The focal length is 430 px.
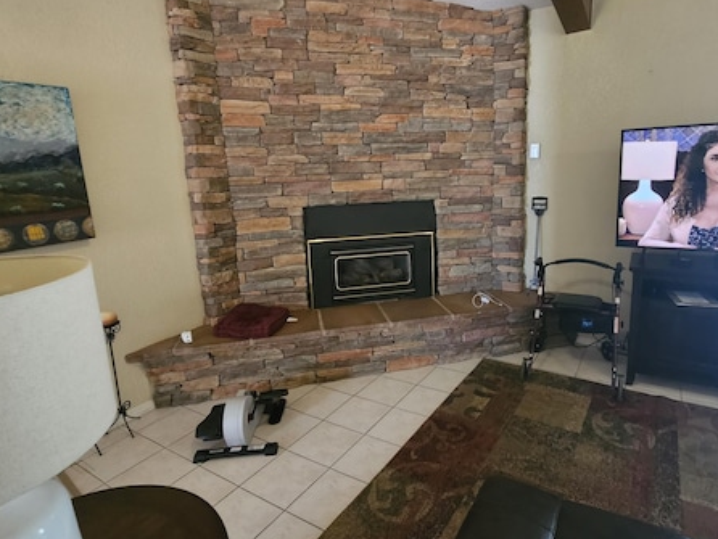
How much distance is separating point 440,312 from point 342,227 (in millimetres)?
986

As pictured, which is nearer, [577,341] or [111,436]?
[111,436]

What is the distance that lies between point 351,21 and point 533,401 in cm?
285

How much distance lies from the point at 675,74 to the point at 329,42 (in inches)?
93.6

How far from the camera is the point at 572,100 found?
10.0 feet

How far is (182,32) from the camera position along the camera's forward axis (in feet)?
8.92

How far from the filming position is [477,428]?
7.98 feet

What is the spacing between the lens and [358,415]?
2.68 metres

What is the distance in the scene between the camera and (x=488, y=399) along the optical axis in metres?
2.70

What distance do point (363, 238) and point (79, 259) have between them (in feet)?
8.64

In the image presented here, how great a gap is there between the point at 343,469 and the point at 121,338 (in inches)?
60.8

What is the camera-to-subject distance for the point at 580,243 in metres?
3.26

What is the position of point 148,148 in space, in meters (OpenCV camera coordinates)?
(-1.27, -0.75, 2.75)

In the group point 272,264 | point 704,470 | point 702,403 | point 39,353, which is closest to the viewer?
point 39,353

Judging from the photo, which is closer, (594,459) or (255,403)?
(594,459)

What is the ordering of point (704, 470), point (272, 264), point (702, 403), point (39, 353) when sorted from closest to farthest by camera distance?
point (39, 353)
point (704, 470)
point (702, 403)
point (272, 264)

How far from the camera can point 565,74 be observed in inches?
120

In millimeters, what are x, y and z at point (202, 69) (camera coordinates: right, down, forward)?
(-1008, -1309, 2853)

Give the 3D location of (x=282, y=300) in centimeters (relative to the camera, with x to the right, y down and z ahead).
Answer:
(-56, 22, 338)

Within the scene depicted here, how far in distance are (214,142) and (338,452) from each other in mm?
2107

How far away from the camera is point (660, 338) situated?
260 cm

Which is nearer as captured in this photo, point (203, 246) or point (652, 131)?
point (652, 131)

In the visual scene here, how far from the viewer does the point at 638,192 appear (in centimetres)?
260
